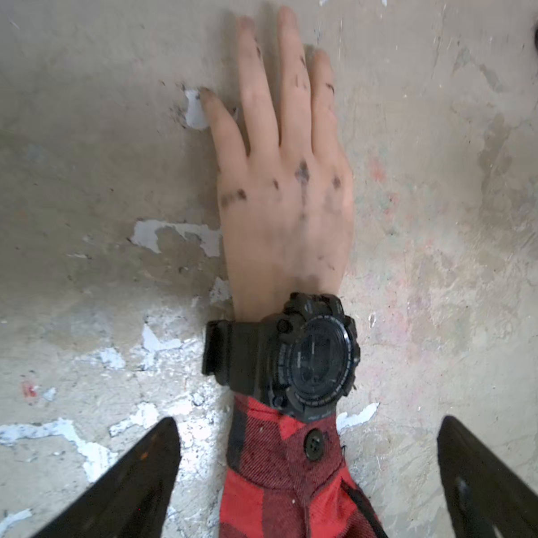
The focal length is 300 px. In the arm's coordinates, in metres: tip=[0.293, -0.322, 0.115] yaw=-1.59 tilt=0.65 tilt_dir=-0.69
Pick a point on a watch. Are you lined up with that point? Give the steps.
Watch: pixel (305, 359)
Spot straight below the gripper: (276, 394)
Error right in the image ≈ 0.014 m
Error up in the image ≈ 0.011 m
Image right, in the arm's axes = (cos(yaw), sin(yaw)) = (cos(-1.59), sin(-1.59)) = (-0.019, -1.000)
Image up, in the arm's axes = (-sin(yaw), cos(yaw)) = (1.000, -0.019)
Move = error right × image right + error up × image up = 0.014 × (-0.019, -1.000) + 0.011 × (1.000, -0.019) = (0.011, -0.014) m
Target = tip + move = (0.293, -0.322) + (0.011, -0.014) = (0.304, -0.336) m
Distance to move = √(0.011² + (-0.014)²) = 0.018 m
Lined up (within 0.02 m)? 0.018 < 0.02, so yes
